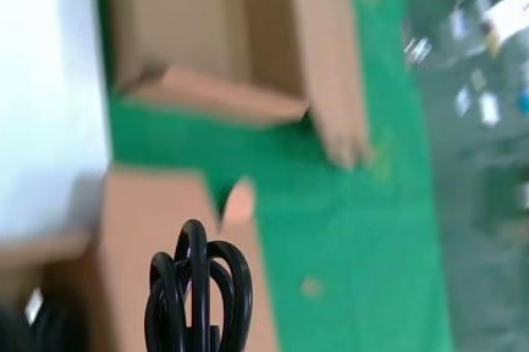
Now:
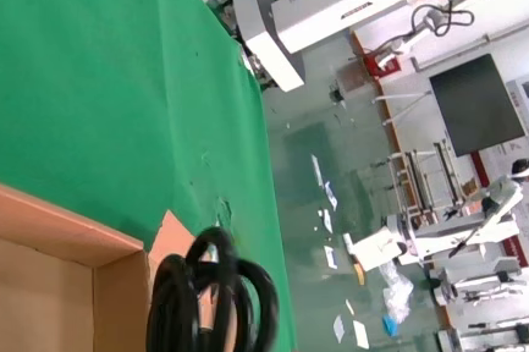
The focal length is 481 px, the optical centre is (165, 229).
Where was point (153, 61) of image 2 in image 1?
out of view
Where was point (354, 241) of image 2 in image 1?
[491, 4]
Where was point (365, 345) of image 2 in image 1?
[493, 123]
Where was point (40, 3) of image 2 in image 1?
out of view
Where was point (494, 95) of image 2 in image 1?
out of view
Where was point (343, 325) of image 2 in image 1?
[467, 101]
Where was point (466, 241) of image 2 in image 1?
out of view
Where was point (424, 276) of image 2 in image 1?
out of view
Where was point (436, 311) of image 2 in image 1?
out of view
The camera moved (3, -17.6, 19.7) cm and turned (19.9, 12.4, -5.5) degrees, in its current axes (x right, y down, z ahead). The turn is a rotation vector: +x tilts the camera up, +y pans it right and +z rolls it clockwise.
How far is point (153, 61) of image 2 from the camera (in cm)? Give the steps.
Same point in image 1: out of view, so can't triangulate
Depth by eye ~ 54.6 cm
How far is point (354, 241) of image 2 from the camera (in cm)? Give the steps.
Same point in image 1: (491, 4)
Lens distortion: too large to triangulate
Depth by eye ~ 399.6 cm
